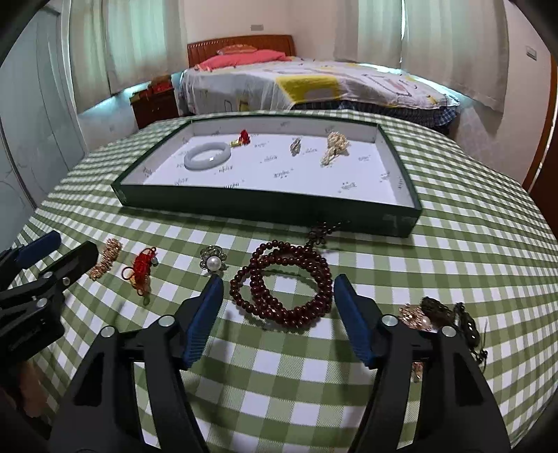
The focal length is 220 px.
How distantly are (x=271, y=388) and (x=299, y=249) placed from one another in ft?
0.329

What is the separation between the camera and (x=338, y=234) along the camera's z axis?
0.179 meters

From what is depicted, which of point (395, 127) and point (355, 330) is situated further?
point (395, 127)

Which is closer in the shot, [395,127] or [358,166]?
[358,166]

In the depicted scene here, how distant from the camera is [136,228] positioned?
7.68 inches

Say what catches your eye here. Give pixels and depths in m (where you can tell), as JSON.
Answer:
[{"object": "pearl ring", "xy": [212, 261]}, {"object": "dark red bead bracelet", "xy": [283, 282]}, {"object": "green tray", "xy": [265, 205], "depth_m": 0.176}]

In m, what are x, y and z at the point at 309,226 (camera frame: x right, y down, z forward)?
(0.027, 0.001, 0.185)

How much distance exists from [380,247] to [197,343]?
15.2 centimetres

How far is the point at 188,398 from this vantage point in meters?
0.090

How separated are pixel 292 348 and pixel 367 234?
0.376 feet

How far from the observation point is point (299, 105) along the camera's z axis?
546 mm

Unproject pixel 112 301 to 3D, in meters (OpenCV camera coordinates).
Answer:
(-0.141, 0.065, 0.134)

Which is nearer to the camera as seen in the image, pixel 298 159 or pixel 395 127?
pixel 298 159

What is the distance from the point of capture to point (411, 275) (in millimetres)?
144

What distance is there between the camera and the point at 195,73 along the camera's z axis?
4.666 feet

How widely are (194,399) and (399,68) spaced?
205.9 cm

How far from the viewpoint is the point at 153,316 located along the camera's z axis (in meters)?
0.129

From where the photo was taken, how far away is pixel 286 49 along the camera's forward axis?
2.091 metres
